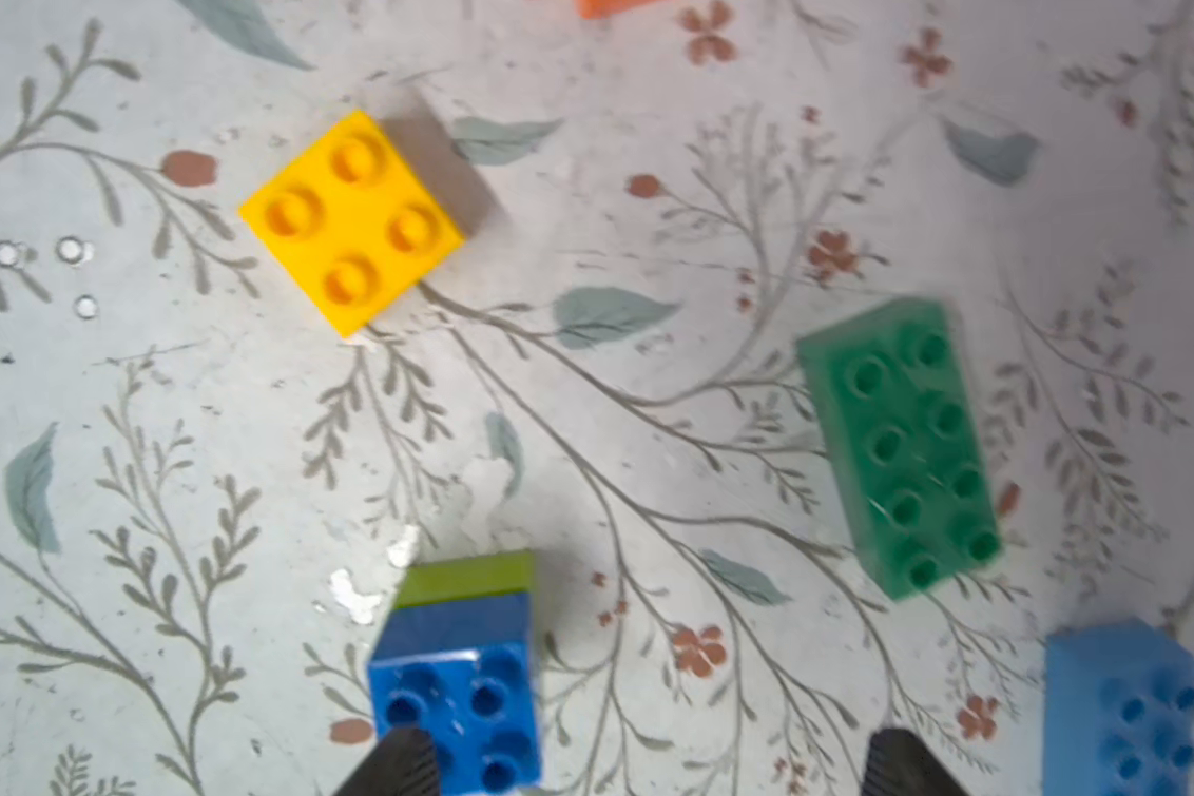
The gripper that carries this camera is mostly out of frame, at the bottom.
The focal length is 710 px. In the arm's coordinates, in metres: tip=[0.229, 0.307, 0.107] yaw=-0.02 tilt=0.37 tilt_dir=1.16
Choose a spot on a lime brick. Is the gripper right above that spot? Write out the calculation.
Lime brick: pixel (467, 577)
Going straight down, the gripper lands at: (601, 533)
Error right in the image ≈ -0.033 m
Error up in the image ≈ -0.005 m
Image right, in the arm's axes = (cos(yaw), sin(yaw)) = (cos(-0.02), sin(-0.02)) = (1.000, -0.020)
Image up, in the arm's axes = (-sin(yaw), cos(yaw)) = (0.020, 1.000)
Move = error right * image right + error up * image up = -0.033 * (1.000, -0.020) + (-0.005) * (0.020, 1.000) = (-0.033, -0.004) m
Goal = tip + move = (0.229, 0.307) + (-0.033, -0.004) = (0.196, 0.303) m
Length of the move = sqrt((-0.033)^2 + (-0.004)^2) = 0.033 m
Lined up (within 0.02 m)? 0.033 >= 0.02, so no
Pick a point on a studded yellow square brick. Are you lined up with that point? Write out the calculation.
Studded yellow square brick: pixel (353, 219)
Going straight down, the gripper lands at: (601, 533)
Error right in the image ≈ -0.052 m
Error up in the image ≈ 0.073 m
Image right, in the arm's axes = (cos(yaw), sin(yaw)) = (cos(-0.02), sin(-0.02)) = (1.000, -0.020)
Image up, in the arm's axes = (-sin(yaw), cos(yaw)) = (0.020, 1.000)
Move = error right * image right + error up * image up = -0.052 * (1.000, -0.020) + 0.073 * (0.020, 1.000) = (-0.051, 0.074) m
Goal = tip + move = (0.229, 0.307) + (-0.051, 0.074) = (0.178, 0.381) m
Length of the move = sqrt((-0.051)^2 + 0.074^2) = 0.090 m
Lined up (within 0.02 m)? 0.090 >= 0.02, so no
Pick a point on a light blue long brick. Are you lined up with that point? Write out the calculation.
Light blue long brick: pixel (1116, 754)
Going straight down, the gripper lands at: (601, 533)
Error right in the image ≈ 0.139 m
Error up in the image ≈ -0.056 m
Image right, in the arm's axes = (cos(yaw), sin(yaw)) = (cos(-0.02), sin(-0.02)) = (1.000, -0.020)
Image up, in the arm's axes = (-sin(yaw), cos(yaw)) = (0.020, 1.000)
Move = error right * image right + error up * image up = 0.139 * (1.000, -0.020) + (-0.056) * (0.020, 1.000) = (0.138, -0.059) m
Goal = tip + move = (0.229, 0.307) + (0.138, -0.059) = (0.367, 0.248) m
Length of the move = sqrt(0.138^2 + (-0.059)^2) = 0.150 m
Lined up (within 0.02 m)? 0.150 >= 0.02, so no
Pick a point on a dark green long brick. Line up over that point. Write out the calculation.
Dark green long brick: pixel (903, 446)
Going straight down, the gripper lands at: (601, 533)
Error right in the image ≈ 0.069 m
Error up in the image ≈ 0.026 m
Image right, in the arm's axes = (cos(yaw), sin(yaw)) = (cos(-0.02), sin(-0.02)) = (1.000, -0.020)
Image up, in the arm's axes = (-sin(yaw), cos(yaw)) = (0.020, 1.000)
Move = error right * image right + error up * image up = 0.069 * (1.000, -0.020) + 0.026 * (0.020, 1.000) = (0.070, 0.025) m
Goal = tip + move = (0.229, 0.307) + (0.070, 0.025) = (0.299, 0.332) m
Length of the move = sqrt(0.070^2 + 0.025^2) = 0.074 m
Lined up before moving (within 0.02 m)? 0.074 >= 0.02, so no
